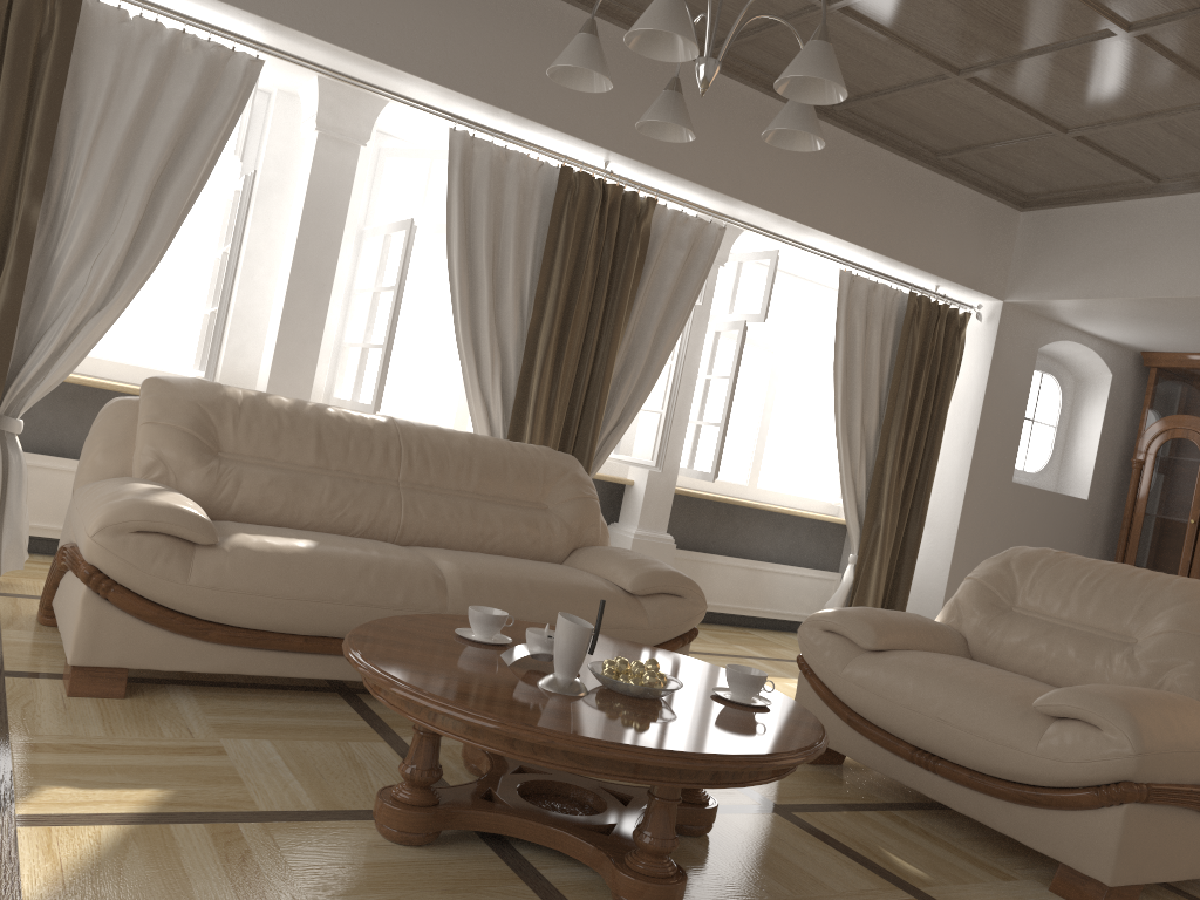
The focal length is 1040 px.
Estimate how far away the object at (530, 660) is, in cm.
248.5
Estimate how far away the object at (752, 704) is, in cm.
255.8
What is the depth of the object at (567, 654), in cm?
230.9
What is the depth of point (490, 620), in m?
2.638
